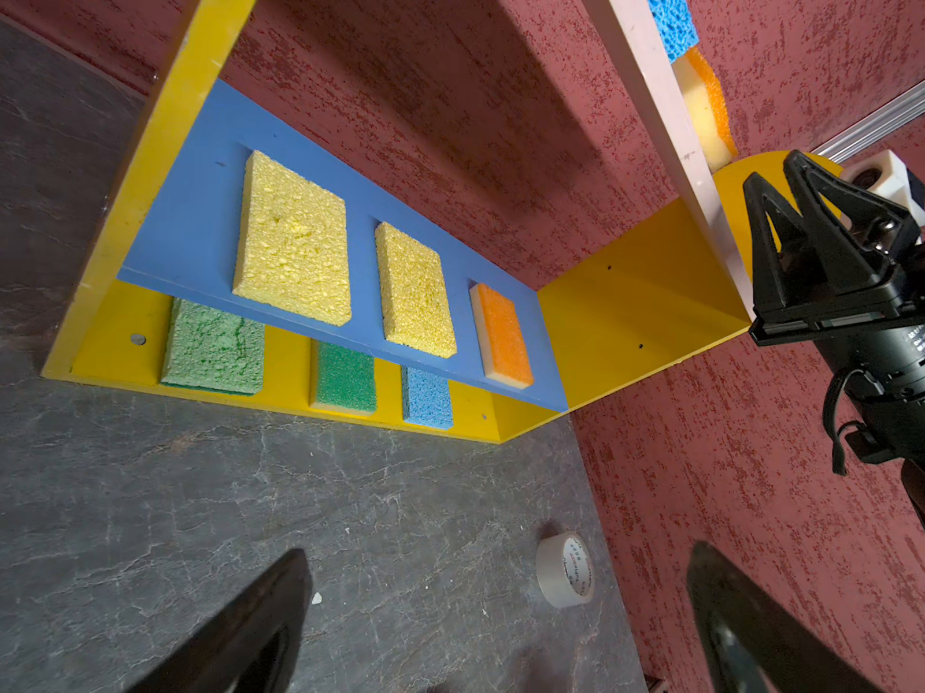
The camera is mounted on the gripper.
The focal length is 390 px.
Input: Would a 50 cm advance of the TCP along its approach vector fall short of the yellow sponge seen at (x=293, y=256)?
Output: No
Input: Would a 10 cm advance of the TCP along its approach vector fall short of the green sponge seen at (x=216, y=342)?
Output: Yes
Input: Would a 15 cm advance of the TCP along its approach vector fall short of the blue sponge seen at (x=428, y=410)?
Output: Yes
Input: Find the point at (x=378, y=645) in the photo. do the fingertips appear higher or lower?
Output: Higher
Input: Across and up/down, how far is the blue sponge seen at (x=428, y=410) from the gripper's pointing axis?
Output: Left 8.8 cm; down 21.6 cm
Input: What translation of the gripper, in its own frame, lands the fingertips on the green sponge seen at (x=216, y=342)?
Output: Left 24.4 cm; down 6.4 cm; forward 24.8 cm
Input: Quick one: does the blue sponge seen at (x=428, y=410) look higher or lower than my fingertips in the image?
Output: Higher
